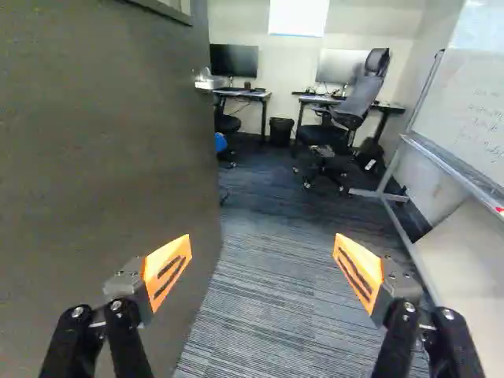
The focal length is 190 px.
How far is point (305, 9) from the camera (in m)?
2.21
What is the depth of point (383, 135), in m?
2.59
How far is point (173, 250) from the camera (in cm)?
15.5
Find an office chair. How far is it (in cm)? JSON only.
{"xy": [364, 94], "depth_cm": 166.2}
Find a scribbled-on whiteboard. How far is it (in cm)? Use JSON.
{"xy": [468, 103], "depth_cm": 95.2}
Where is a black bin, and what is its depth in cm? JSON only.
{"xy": [279, 132], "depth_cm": 288.1}
